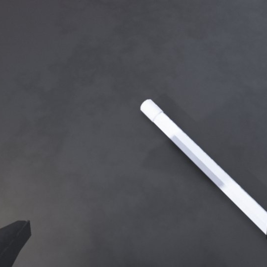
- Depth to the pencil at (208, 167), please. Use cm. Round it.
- 15 centimeters, roughly.
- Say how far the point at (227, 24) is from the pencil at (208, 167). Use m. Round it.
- About 0.13 meters.
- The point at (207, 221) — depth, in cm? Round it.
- The depth is 15 centimeters.
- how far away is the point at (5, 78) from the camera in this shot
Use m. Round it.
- The point at (5, 78) sits about 0.20 meters away.
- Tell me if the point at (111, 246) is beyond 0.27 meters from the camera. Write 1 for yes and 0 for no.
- 0
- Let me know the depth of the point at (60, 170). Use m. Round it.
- Maybe 0.17 meters.
